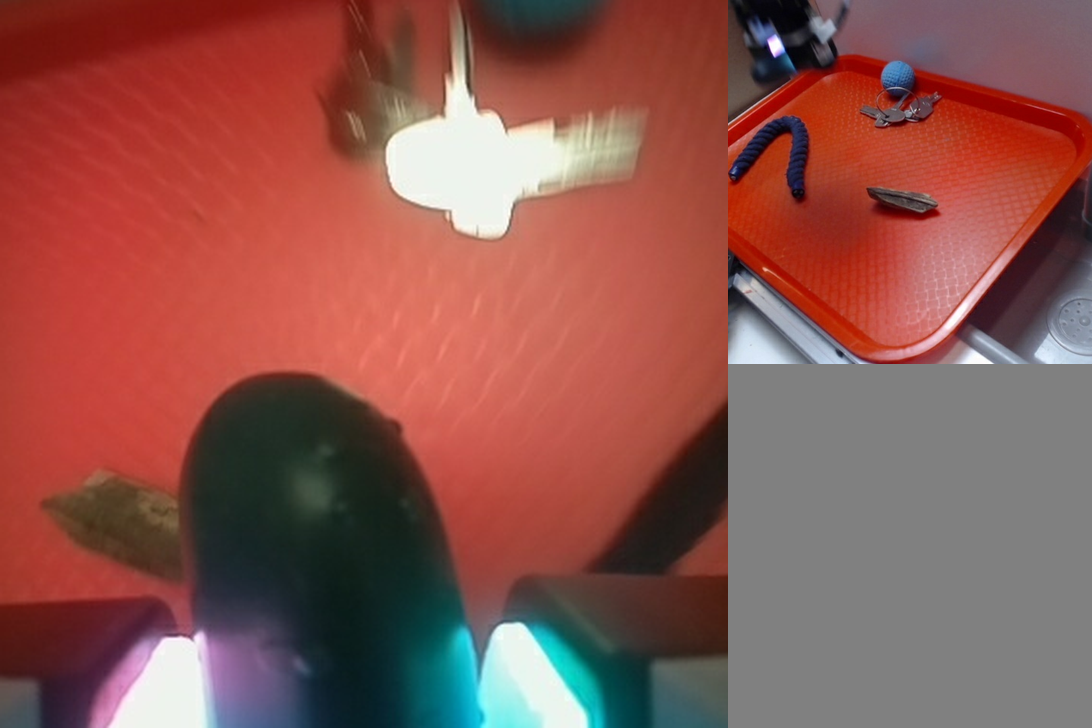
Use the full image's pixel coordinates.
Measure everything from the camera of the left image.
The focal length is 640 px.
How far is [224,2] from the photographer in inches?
8.02

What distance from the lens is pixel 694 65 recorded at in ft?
0.654

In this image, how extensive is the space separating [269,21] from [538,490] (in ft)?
0.567

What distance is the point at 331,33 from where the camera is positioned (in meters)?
0.206

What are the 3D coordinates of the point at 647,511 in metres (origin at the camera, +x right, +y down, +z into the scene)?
(0.087, 0.045, 0.193)

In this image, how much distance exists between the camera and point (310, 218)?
0.205 m

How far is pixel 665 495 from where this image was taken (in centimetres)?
19.3

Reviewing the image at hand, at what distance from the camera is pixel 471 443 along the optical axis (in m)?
0.198

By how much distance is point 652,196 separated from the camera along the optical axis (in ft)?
0.650

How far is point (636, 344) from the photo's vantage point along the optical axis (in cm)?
19.6

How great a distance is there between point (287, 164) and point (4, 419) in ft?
0.425

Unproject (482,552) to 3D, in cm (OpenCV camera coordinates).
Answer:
(3.7, 5.8, 19.5)

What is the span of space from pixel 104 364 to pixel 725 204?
203mm

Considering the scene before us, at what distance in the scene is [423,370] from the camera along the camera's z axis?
0.656ft

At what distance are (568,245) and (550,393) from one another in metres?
0.046

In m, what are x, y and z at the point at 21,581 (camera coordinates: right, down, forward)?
(-0.118, 0.075, 0.204)

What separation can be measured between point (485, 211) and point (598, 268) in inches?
1.51

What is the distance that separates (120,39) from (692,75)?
0.606 feet
